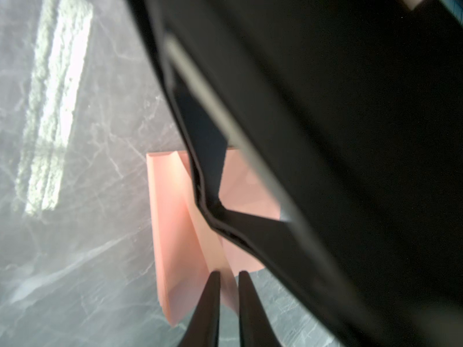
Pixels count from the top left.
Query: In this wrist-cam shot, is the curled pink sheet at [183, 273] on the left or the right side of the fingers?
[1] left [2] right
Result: 1
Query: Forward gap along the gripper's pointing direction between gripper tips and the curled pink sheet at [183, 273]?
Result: 6mm
